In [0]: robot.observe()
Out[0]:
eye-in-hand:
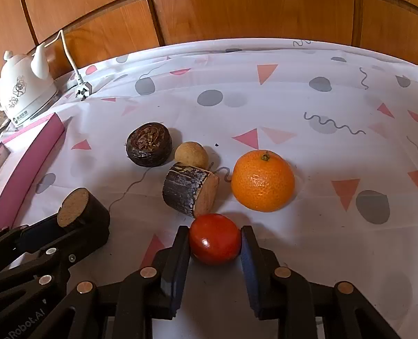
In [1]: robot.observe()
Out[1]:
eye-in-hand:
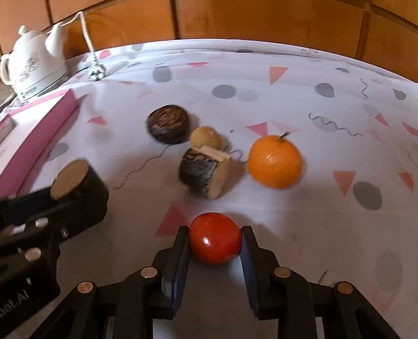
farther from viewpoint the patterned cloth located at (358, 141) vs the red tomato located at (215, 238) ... The patterned cloth.
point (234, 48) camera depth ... 361 mm.
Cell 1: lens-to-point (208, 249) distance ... 103 mm.
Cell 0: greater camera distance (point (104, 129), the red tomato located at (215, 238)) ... Point (104, 129).
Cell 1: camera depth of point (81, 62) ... 403 mm.
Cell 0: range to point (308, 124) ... 187 mm.
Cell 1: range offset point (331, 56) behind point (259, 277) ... 245 mm.
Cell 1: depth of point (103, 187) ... 120 mm.
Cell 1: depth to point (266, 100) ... 239 mm.
